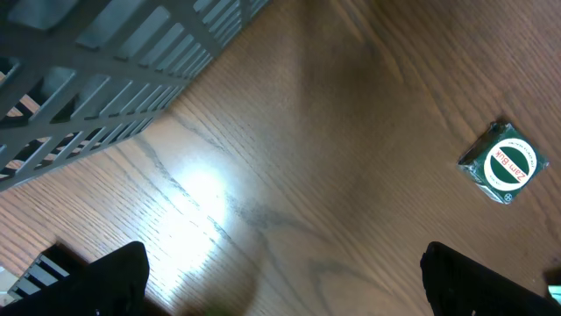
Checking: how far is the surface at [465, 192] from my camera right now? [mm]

326 mm

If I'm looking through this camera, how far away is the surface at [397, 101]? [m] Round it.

0.31 m

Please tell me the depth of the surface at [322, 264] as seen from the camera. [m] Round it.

0.33 m

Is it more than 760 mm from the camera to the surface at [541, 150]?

no

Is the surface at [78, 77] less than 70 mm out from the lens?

no

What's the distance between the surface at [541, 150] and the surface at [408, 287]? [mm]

220 mm

